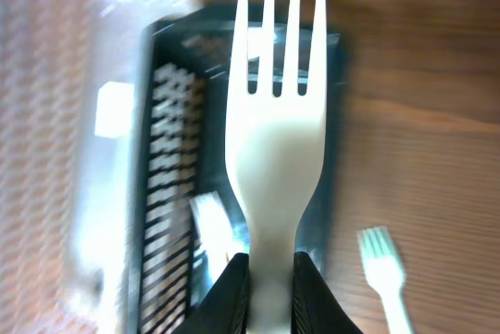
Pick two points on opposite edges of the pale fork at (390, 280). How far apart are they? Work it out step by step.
Physical size ≈ 2.9 cm
Edges: (370, 285), (404, 277)
Apparent size = sqrt((404 - 370)^2 + (285 - 277)^2) = 35 px
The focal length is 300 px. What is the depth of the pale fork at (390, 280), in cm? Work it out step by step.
Distance = focal length * physical size / apparent size = 300 * 2.9 / 35 = 24.9 cm
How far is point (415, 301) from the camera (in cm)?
25.4
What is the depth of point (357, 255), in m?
0.26
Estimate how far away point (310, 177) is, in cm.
8.8
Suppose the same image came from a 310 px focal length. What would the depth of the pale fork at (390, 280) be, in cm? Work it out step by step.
Distance = focal length * physical size / apparent size = 310 * 2.9 / 35 = 25.7 cm
